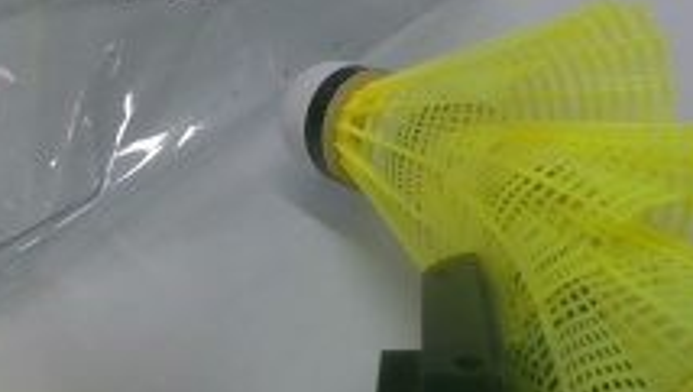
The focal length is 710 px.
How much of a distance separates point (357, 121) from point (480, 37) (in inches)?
2.94

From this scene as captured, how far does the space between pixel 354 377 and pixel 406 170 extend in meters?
0.041

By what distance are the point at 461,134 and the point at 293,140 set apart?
0.048 m

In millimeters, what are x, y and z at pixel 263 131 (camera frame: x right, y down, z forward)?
(-21, -17, 193)

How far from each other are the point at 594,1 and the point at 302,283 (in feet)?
0.408

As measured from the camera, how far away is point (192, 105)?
0.677 feet

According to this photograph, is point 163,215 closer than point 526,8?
Yes

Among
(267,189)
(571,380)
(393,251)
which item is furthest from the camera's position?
(267,189)

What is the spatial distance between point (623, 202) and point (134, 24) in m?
0.180

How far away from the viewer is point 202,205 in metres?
0.178

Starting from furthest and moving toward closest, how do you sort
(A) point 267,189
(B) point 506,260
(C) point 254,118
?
1. (C) point 254,118
2. (A) point 267,189
3. (B) point 506,260

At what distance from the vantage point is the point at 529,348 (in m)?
0.084

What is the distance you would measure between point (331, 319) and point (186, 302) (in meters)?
0.033

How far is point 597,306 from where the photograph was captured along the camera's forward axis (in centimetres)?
8.7

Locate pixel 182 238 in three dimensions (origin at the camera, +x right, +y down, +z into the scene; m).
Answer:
(-0.038, 0.010, 0.171)

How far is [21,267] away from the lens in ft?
0.572

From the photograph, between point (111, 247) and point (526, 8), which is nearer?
point (111, 247)

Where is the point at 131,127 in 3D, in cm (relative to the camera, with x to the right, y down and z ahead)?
(-5.8, -1.8, 20.3)

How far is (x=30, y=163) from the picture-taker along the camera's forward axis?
0.658 ft

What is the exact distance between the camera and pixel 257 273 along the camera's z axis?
0.522ft

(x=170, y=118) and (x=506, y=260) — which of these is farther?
(x=170, y=118)

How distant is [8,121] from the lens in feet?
0.707

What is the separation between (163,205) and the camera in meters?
0.180
